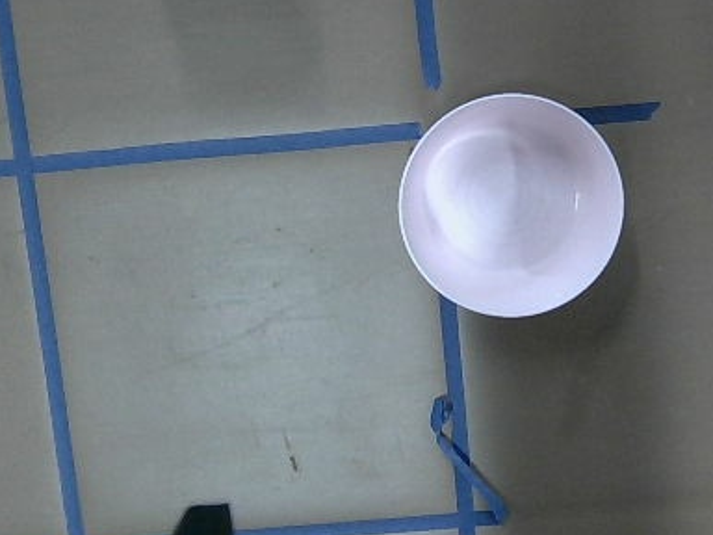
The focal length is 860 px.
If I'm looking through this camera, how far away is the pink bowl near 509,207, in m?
0.491
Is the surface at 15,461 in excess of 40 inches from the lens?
Nope.
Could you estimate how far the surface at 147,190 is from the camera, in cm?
51.2
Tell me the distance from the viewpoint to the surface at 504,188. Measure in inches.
19.2
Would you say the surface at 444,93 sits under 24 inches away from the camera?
Yep.
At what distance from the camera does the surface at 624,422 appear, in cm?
51.3
